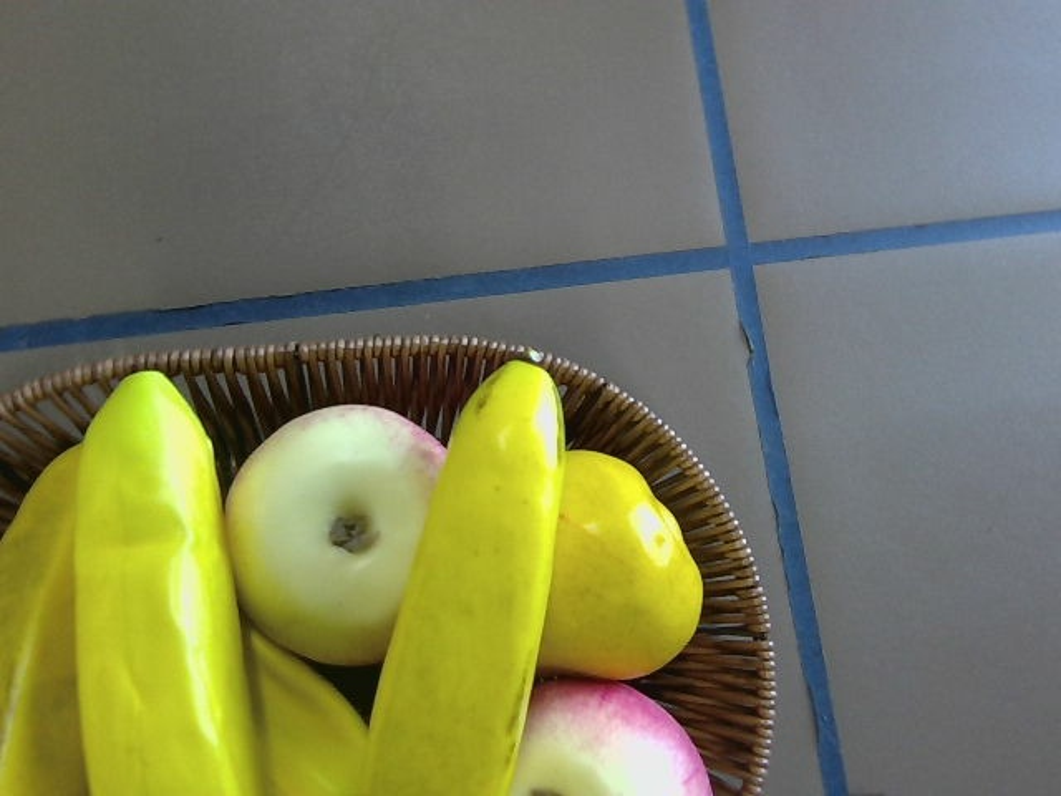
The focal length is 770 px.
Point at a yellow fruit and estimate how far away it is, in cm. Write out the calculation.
Location: (620, 563)
Opposite edges: (614, 679), (641, 477)
Apparent size = √((641 - 614)² + (679 - 477)²) = 204 px
Real size ≈ 6.4 cm
Depth = focal length · real size / apparent size = 770 · 6.4 / 204 = 24.2 cm
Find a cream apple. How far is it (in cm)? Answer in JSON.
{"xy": [332, 529], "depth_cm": 22.4}
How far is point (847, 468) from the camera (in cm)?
32.8
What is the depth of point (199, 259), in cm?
30.2
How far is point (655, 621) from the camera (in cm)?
23.0
